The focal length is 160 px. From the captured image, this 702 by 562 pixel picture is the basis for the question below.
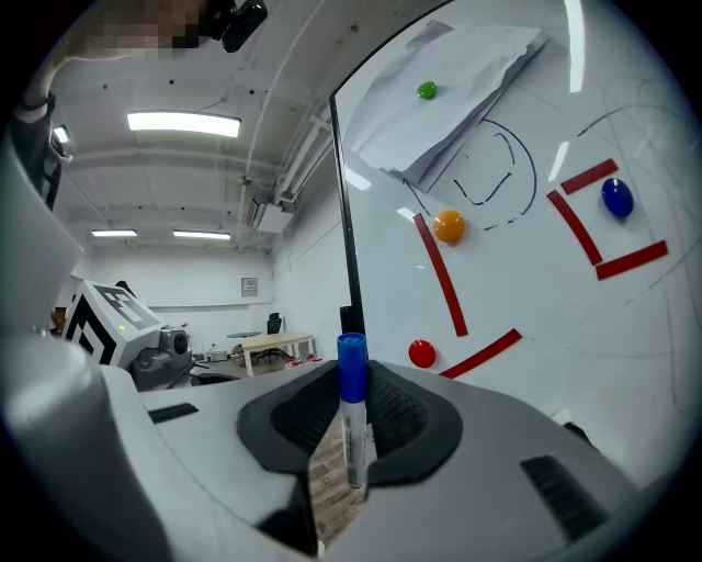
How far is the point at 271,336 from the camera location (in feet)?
9.056

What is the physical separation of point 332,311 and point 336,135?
1.953m

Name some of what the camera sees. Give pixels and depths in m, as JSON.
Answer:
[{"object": "blue cap", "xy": [351, 368], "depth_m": 0.094}, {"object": "marker", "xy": [351, 423], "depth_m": 0.096}]

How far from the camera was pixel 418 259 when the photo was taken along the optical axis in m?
0.166

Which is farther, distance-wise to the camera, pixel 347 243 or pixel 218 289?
pixel 218 289

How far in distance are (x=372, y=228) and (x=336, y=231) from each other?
191.1 cm

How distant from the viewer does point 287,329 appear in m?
3.588

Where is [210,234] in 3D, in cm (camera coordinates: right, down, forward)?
(-314.4, -98.3, 290.9)

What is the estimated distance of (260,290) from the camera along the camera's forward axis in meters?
4.392

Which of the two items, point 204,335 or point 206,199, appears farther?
point 204,335

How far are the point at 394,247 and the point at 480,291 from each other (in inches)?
4.08

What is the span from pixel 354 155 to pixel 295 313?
129.02 inches

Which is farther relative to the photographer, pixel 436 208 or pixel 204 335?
pixel 204 335

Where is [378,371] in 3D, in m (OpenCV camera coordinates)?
(0.015, 0.053, 0.087)

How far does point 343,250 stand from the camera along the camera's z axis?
1.907m

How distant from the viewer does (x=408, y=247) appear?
0.175 meters

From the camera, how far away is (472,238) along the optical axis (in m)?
0.126

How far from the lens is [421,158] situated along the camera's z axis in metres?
0.140
